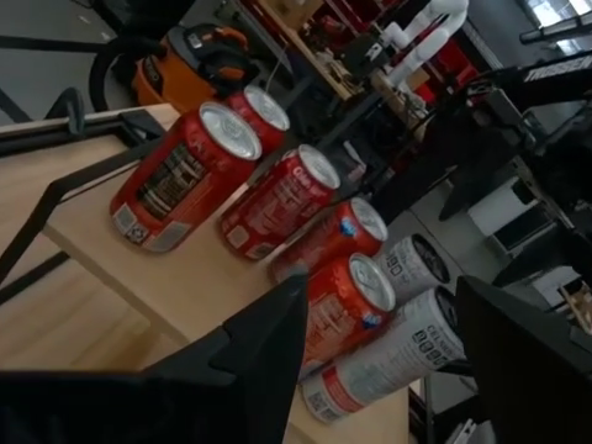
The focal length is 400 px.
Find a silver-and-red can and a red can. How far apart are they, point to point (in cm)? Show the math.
Silver-and-red can: at (250, 102), depth ≈ 35.8 cm
Red can: at (278, 205), depth ≈ 37.3 cm
Gap across the image ≈ 9.4 cm
Depth gap = 37.3 - 35.8 = 1.5 cm
Straight-line distance = √(gap across the image² + depth gap²) = √(9.4² + 1.5²) = 9.5 cm
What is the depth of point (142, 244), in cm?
31.2
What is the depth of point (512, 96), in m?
0.496
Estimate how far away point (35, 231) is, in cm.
27.9
